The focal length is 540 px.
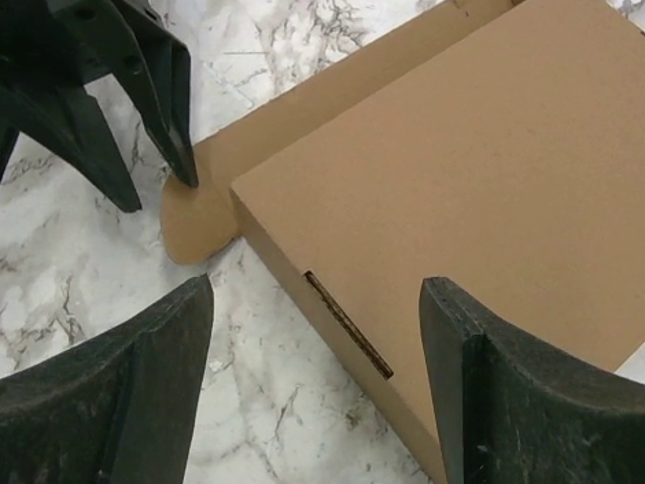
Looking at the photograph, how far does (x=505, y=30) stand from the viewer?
1.025 feet

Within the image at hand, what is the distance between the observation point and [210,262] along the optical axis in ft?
1.05

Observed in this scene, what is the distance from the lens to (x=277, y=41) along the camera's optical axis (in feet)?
1.28

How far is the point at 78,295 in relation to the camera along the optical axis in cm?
31.0

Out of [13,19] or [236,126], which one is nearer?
[13,19]

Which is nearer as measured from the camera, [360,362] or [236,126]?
[360,362]

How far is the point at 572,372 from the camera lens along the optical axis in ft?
0.27

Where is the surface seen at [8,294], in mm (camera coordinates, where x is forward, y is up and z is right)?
(310, -29, -177)

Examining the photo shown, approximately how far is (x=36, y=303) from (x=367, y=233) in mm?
192

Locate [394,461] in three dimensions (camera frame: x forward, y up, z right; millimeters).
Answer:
(276, -111, 37)

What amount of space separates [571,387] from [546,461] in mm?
13

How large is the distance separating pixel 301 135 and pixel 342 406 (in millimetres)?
159

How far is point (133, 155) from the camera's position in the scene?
13.70 inches

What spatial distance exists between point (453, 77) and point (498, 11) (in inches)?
4.29

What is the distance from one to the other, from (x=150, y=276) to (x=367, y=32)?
0.767 ft

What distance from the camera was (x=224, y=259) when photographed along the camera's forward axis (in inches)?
12.58

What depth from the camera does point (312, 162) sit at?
0.27 metres

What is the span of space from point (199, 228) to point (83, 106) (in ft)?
0.29

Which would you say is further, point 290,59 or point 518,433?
point 290,59

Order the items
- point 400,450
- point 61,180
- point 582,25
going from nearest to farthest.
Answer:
point 400,450
point 582,25
point 61,180

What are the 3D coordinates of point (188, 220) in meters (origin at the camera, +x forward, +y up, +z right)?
(0.297, 0.012, -0.073)

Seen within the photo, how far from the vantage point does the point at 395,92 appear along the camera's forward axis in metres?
0.29

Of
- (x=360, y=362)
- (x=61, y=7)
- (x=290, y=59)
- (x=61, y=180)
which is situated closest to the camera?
(x=61, y=7)
